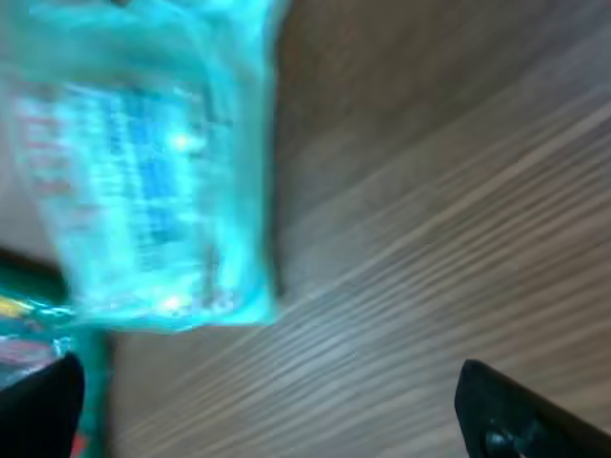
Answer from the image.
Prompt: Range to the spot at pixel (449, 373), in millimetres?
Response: Its depth is about 180 mm.

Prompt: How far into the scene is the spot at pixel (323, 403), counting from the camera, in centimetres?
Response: It's roughly 20.3 cm from the lens.

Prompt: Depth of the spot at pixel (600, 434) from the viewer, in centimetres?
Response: Estimated at 6.6 cm.

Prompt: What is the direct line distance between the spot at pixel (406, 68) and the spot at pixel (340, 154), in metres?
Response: My estimate is 0.032 m.

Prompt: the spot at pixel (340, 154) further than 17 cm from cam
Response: No.

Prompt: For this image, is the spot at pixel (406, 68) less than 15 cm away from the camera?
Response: Yes.

